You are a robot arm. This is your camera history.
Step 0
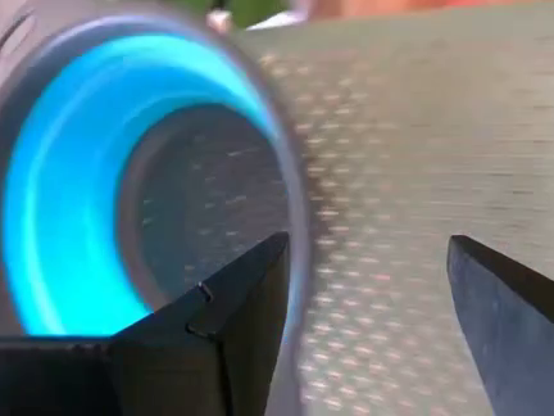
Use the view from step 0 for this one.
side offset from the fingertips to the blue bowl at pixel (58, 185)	left: 0.17m
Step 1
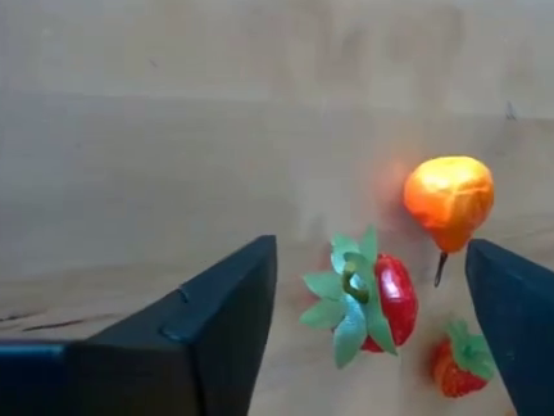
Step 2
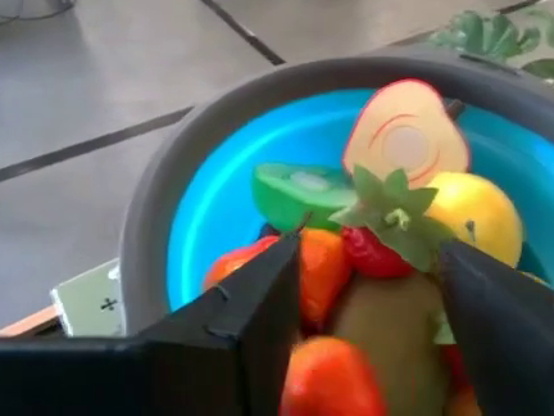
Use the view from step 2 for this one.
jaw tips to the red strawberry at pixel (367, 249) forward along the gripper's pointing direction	0.03m
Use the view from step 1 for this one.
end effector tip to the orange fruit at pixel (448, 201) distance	0.05m
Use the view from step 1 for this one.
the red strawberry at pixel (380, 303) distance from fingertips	0.03m
